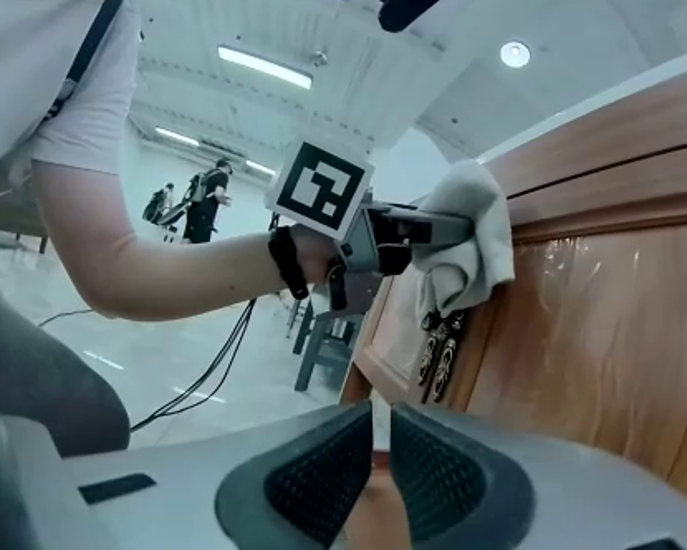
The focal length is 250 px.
How far is the surface at 500,383 from me, looking through this camera? (Unit: inches) A rough figure will do. Just the number.

7

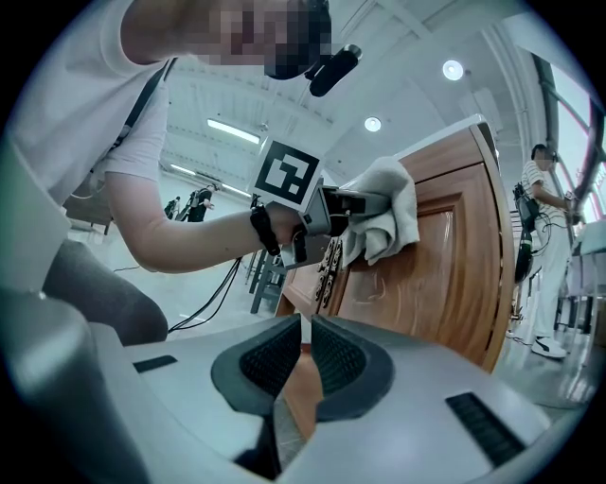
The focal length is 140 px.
How far is the surface at 374,231 from me, looking through this camera? (Unit: inches) A rough figure will do. Just the number.

8

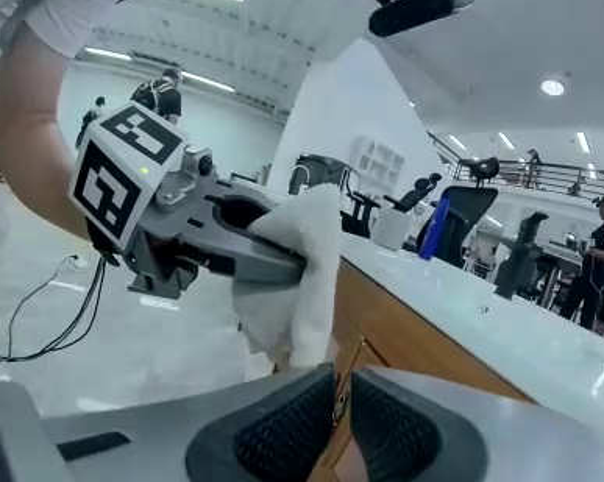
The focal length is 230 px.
How far is the surface at 436,287 from me, looking through this camera? (Unit: inches) A rough figure will do. Just the number.

12

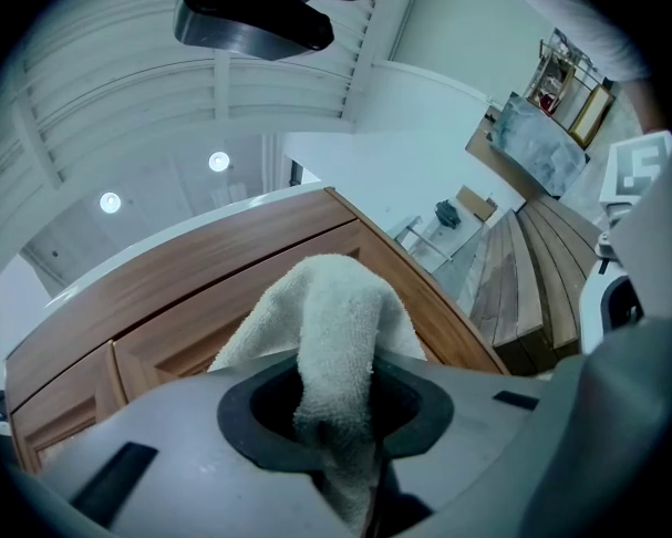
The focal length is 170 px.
How far is the surface at 378,217 from me, looking through this camera? (Unit: inches) A rough figure will do. Just the number.

120

